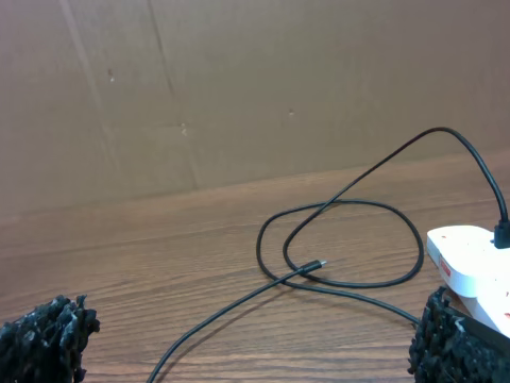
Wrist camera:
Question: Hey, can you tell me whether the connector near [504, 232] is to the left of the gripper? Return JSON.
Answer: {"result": false}

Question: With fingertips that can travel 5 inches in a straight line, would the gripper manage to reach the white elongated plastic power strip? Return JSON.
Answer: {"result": false}

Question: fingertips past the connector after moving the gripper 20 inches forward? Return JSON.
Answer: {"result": true}

